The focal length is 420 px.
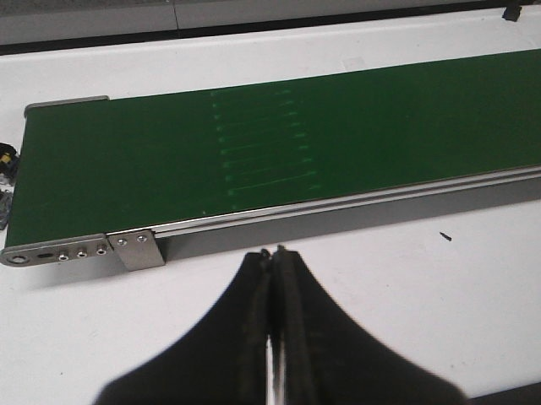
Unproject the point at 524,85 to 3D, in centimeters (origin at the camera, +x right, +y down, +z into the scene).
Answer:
(27.0, -10.6, 44.8)

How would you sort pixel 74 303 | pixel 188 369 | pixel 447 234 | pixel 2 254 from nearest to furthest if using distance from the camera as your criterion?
1. pixel 188 369
2. pixel 2 254
3. pixel 74 303
4. pixel 447 234

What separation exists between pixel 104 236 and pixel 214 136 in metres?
0.132

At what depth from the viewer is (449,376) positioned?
1.150 feet

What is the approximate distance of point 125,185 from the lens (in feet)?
1.178

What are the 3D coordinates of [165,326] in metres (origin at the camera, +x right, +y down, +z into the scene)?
(-0.092, 0.123, 0.364)

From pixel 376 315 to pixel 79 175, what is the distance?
11.39 inches

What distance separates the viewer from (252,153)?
0.383m

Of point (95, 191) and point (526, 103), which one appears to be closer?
point (95, 191)

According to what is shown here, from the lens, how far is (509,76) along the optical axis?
0.455 m

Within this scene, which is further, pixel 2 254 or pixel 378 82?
pixel 378 82

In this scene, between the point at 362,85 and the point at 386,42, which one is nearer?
the point at 362,85

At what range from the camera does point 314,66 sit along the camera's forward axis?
1.824 ft

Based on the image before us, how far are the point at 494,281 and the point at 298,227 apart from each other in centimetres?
19.2

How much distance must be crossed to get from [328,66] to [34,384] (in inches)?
18.50

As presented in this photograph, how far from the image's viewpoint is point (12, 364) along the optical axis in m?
0.342

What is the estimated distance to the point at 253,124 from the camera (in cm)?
40.3

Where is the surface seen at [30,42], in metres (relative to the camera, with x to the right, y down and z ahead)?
(-0.310, -0.184, 0.541)

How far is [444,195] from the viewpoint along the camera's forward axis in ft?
1.481

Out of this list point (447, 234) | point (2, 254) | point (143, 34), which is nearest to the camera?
point (2, 254)

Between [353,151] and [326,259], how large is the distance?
0.353ft

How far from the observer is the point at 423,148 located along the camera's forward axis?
1.288 feet

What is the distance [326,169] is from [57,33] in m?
0.404
